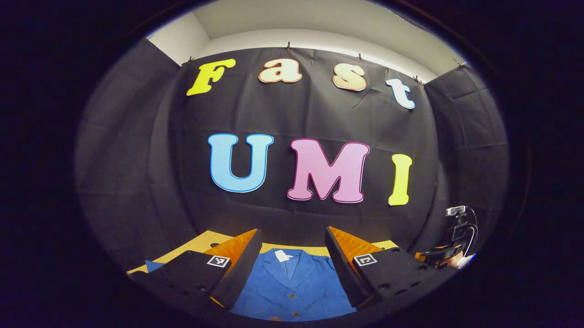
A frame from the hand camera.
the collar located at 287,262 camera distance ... 20.4 inches
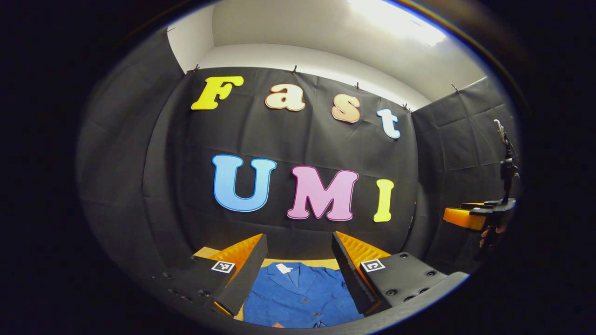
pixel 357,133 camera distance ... 31.8 inches
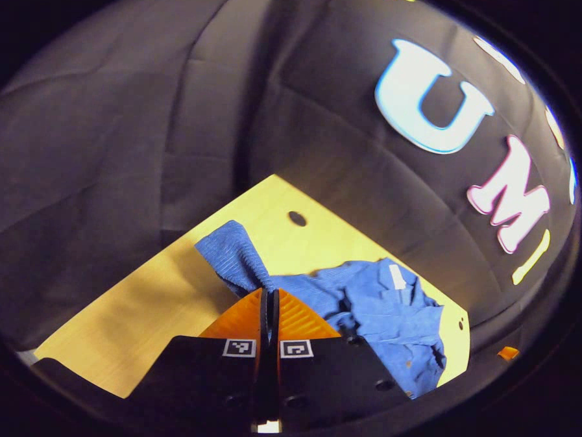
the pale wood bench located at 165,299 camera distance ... 9.4 inches
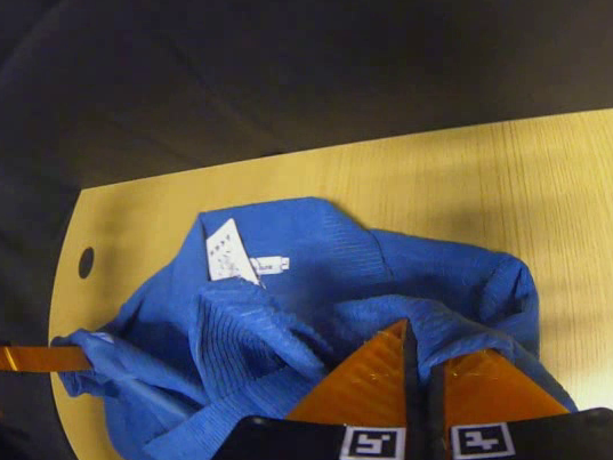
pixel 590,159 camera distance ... 8.1 inches
